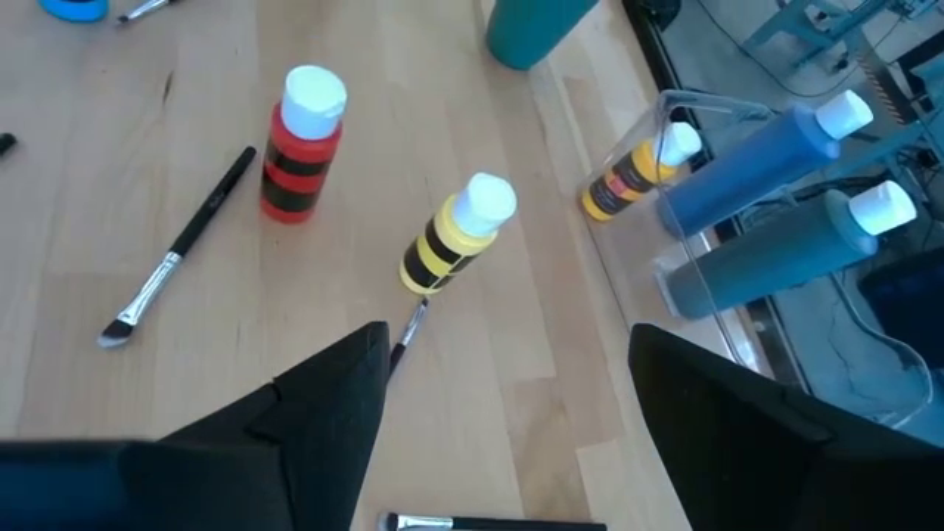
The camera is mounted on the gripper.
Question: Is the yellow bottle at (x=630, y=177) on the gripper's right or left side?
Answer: Right

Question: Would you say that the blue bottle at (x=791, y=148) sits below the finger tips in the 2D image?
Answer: No

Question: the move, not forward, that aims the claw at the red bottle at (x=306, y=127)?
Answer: Left by 0.086 m; up by 0.036 m

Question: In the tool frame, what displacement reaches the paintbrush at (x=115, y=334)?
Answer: Left by 0.176 m; down by 0.054 m; forward by 0.100 m

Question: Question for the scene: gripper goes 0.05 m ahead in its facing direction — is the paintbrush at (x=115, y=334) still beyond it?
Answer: Yes

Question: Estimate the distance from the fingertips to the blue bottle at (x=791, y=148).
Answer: About 0.345 m

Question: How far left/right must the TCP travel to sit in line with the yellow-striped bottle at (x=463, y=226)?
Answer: Left by 0.014 m

